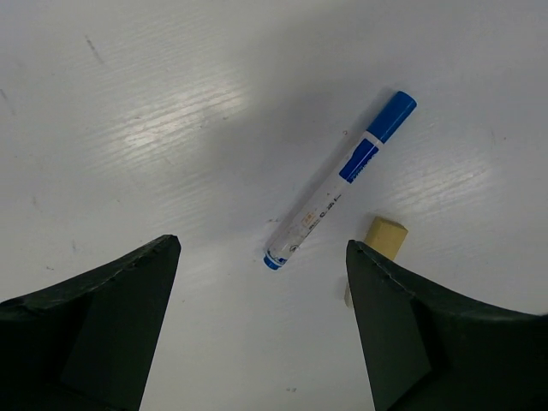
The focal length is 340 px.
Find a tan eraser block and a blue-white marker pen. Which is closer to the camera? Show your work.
Tan eraser block: at (385, 237), depth ~ 23.5 cm
Blue-white marker pen: at (400, 106), depth ~ 20.5 cm
Comparison: 20.5 < 23.5
Closer to the camera: blue-white marker pen
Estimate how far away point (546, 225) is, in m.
0.250
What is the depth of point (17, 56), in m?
0.198
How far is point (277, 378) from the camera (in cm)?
28.6
